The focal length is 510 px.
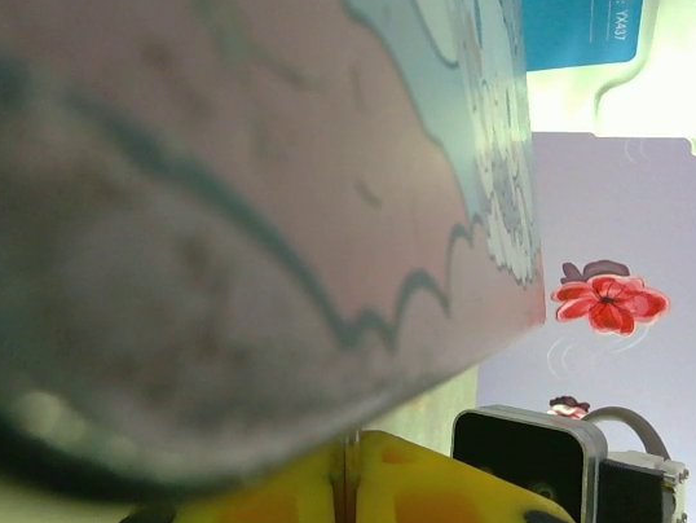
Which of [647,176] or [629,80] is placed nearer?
[629,80]

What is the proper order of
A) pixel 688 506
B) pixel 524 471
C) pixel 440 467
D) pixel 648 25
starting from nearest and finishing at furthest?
1. pixel 440 467
2. pixel 524 471
3. pixel 648 25
4. pixel 688 506

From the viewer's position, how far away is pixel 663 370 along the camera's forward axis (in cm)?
56.4

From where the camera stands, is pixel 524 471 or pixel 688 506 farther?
pixel 688 506

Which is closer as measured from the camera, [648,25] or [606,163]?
[648,25]

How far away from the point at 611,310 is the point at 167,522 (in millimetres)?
631

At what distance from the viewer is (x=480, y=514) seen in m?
0.064

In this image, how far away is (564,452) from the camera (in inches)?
5.89

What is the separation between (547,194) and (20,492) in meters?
0.658

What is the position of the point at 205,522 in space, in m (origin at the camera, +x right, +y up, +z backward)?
(-0.017, -0.032, -0.061)

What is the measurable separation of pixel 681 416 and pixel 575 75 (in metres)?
0.476

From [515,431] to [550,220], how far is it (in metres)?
0.538

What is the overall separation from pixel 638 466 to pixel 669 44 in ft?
0.551

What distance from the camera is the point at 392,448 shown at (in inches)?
3.13

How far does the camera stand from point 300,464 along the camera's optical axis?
0.250 ft

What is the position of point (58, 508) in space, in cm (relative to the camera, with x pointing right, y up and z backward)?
(-6.0, -5.1, -10.3)

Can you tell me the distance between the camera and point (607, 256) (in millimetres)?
612

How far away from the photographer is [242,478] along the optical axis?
0.231ft

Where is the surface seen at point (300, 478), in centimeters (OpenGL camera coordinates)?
(-0.7, -3.1, -7.2)

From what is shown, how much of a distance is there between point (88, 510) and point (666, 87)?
26.5 centimetres

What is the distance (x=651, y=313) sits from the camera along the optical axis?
0.581 metres

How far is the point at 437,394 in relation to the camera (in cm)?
40.1

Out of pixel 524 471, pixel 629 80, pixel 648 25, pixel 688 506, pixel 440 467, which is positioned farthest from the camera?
pixel 688 506
